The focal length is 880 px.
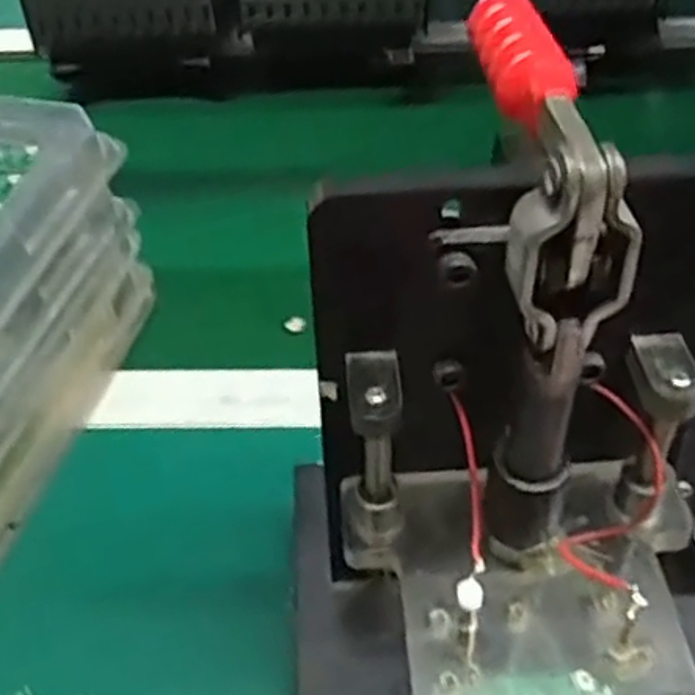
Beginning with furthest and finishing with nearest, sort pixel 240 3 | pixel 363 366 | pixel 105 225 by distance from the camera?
1. pixel 240 3
2. pixel 105 225
3. pixel 363 366

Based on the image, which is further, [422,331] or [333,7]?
[333,7]

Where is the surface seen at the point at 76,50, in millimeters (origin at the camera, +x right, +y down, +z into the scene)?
(-237, -259, 744)

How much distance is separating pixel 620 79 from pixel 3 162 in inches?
22.10

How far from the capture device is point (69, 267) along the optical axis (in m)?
0.457

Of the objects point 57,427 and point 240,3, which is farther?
point 240,3

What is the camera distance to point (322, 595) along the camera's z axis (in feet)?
1.257

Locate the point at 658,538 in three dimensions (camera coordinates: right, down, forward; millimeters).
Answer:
(101, 61, 293)

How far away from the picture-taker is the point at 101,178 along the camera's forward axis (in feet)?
1.537

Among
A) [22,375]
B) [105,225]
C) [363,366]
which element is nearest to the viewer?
[363,366]

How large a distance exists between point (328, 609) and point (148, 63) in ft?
1.796

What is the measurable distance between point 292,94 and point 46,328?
0.376 metres

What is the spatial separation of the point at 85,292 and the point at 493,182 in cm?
31.2

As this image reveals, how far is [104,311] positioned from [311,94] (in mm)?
320

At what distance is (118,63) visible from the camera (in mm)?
755

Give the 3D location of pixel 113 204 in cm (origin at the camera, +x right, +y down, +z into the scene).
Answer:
(-13.4, -8.2, 49.4)

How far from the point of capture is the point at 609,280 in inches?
7.88

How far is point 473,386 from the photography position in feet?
0.891

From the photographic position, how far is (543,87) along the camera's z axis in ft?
0.677

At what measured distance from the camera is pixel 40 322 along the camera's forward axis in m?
0.436

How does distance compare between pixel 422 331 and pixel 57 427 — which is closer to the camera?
pixel 422 331

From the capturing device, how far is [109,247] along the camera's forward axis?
1.612 ft

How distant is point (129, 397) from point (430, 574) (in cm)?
26.6
